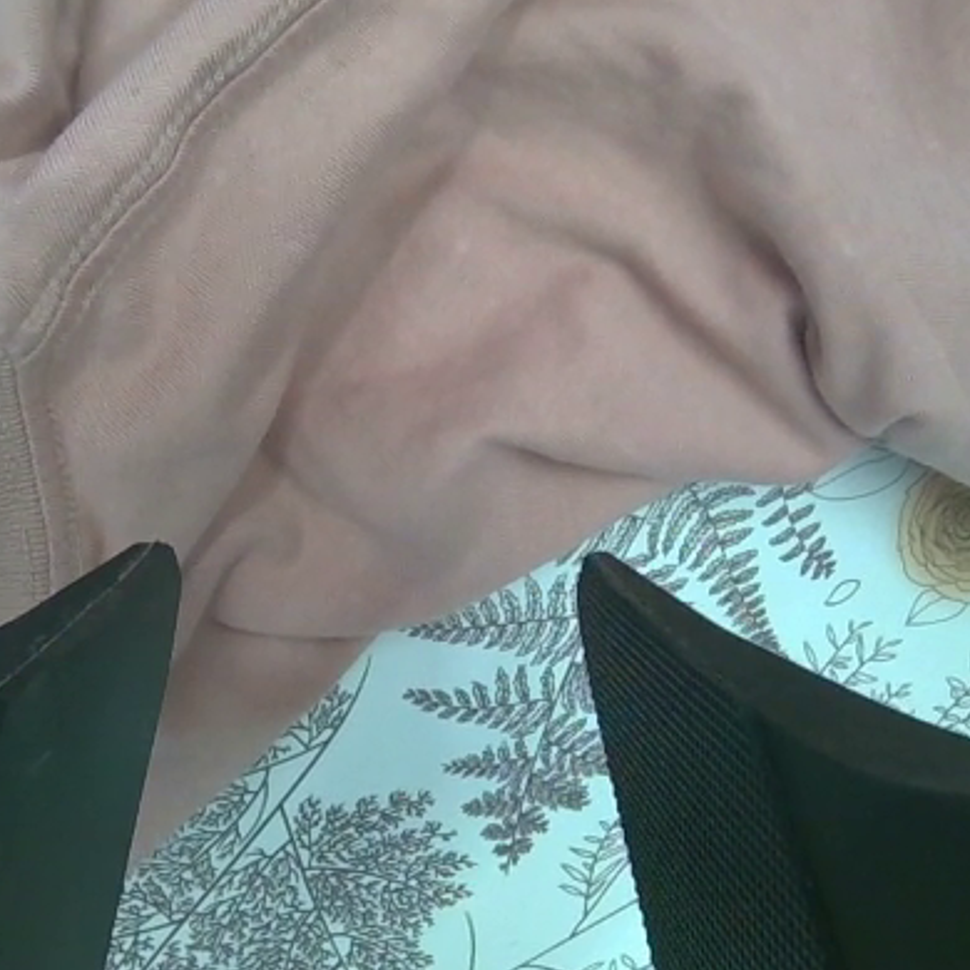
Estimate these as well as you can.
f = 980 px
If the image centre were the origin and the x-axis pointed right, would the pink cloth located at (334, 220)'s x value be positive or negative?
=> Negative
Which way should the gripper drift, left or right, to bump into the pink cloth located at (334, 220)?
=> Left
